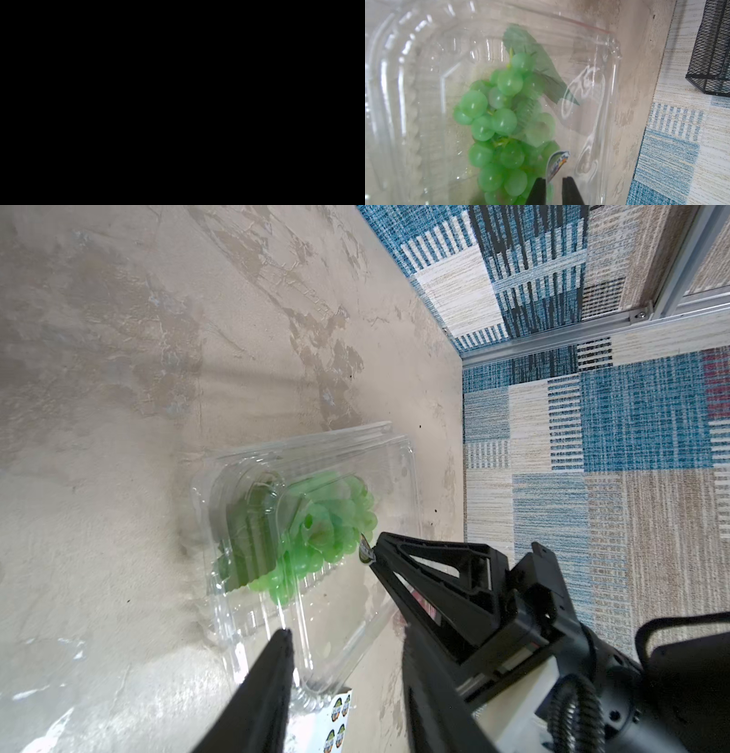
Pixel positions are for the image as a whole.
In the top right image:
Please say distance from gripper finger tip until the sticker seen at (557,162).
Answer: 1.7 centimeters
